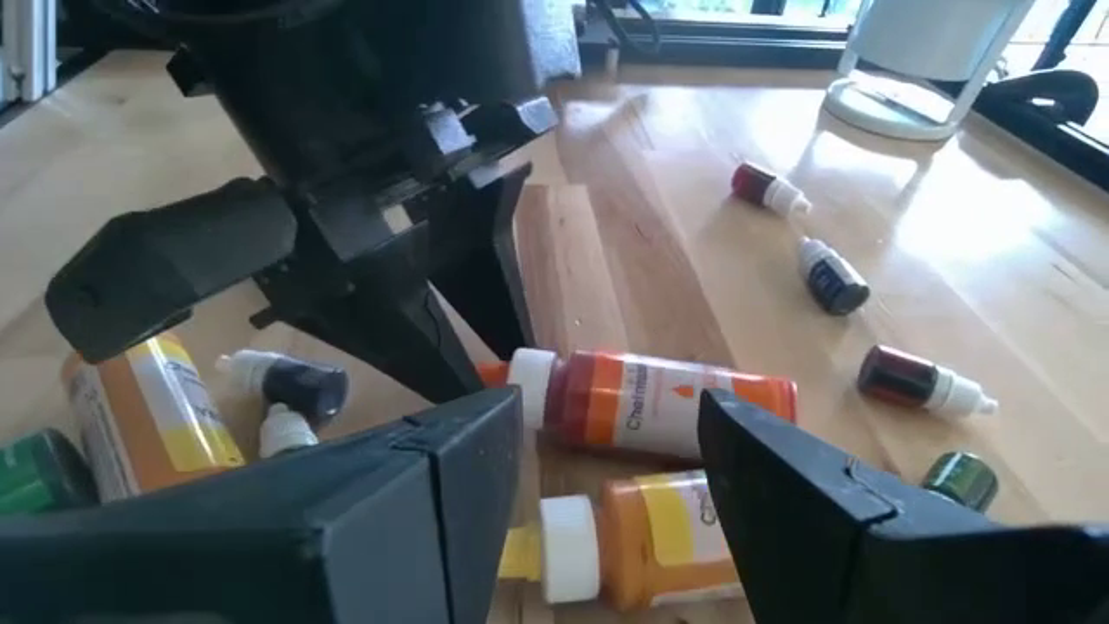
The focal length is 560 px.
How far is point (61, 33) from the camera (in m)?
0.43
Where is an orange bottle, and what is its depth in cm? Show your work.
Location: (607, 399)
Edges: (629, 449), (641, 356)
Size in the image = √((641 − 629)² + (449 − 356)²) = 94 px
Physical size ≈ 3.1 cm
Depth = focal length × physical size / size in the image = 560 × 3.1 / 94 = 18.5 cm
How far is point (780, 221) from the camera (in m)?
0.33
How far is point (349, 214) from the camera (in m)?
0.15
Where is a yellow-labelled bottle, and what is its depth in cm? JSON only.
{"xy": [156, 435], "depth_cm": 15.6}
